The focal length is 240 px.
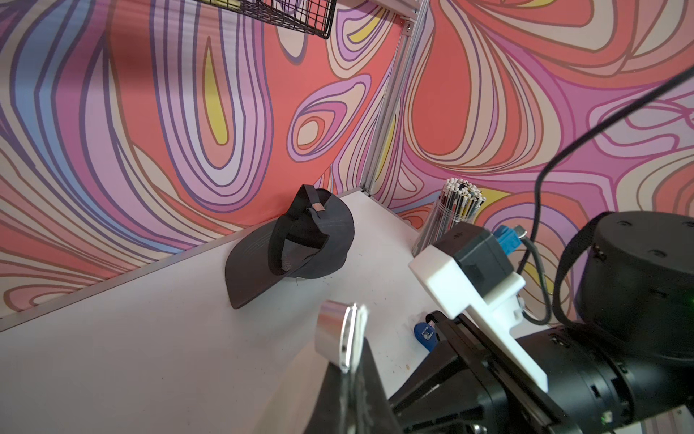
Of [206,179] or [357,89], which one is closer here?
[206,179]

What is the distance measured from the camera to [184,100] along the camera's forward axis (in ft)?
1.186

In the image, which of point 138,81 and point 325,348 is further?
point 138,81

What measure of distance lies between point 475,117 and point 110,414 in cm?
76.6

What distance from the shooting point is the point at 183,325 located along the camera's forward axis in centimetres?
35.5

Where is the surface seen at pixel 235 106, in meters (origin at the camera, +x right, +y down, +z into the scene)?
(-0.195, -0.173, 0.419)

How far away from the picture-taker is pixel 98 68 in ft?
0.937

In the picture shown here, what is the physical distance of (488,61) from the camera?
52.8 cm

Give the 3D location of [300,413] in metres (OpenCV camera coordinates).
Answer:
(-0.055, 0.217, 0.280)

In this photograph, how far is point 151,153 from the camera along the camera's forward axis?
364mm

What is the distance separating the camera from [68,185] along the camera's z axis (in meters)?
0.315

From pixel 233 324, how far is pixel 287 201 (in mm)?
313

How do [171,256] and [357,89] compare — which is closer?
[171,256]

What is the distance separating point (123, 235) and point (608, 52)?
2.794ft

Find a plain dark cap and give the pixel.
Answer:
(319, 240)

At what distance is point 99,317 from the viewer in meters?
0.338

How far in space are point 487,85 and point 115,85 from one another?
2.156 feet

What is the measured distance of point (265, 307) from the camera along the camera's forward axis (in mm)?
407
